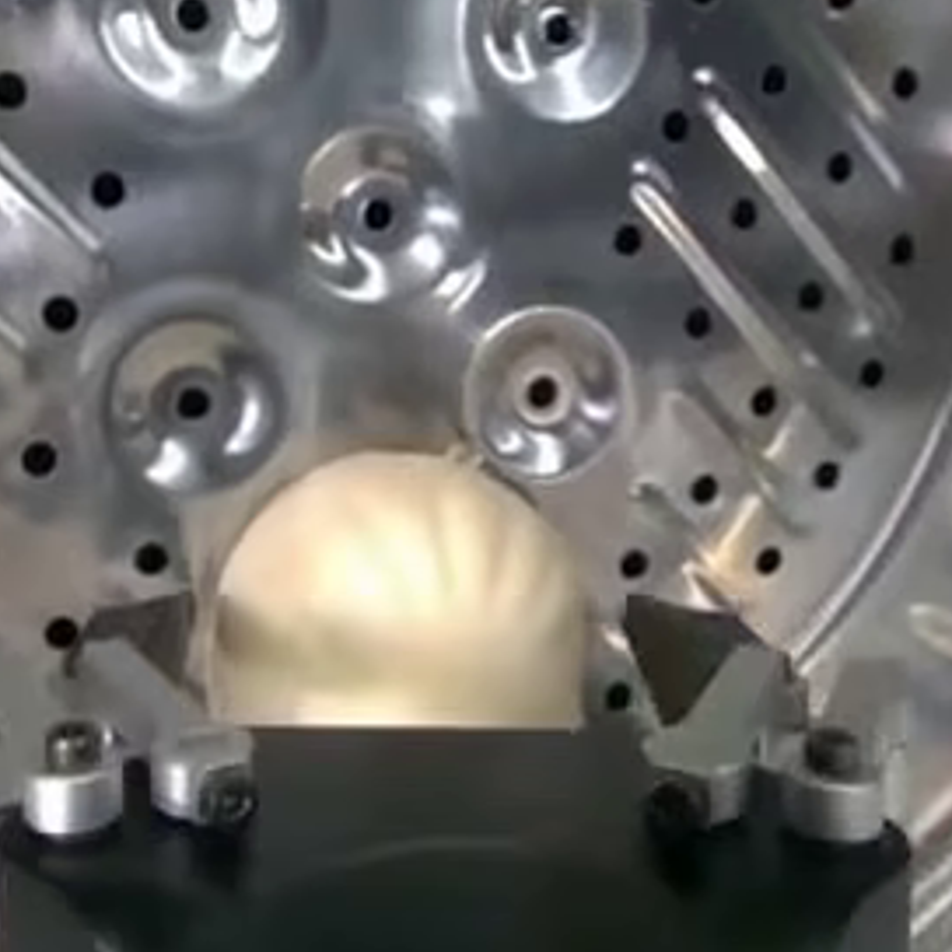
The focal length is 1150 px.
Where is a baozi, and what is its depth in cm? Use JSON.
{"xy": [393, 593], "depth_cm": 22.6}
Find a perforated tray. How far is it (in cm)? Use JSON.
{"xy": [383, 120], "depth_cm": 21.7}
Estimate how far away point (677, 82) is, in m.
0.231
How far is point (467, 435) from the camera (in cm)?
23.2
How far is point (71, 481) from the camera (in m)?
0.216
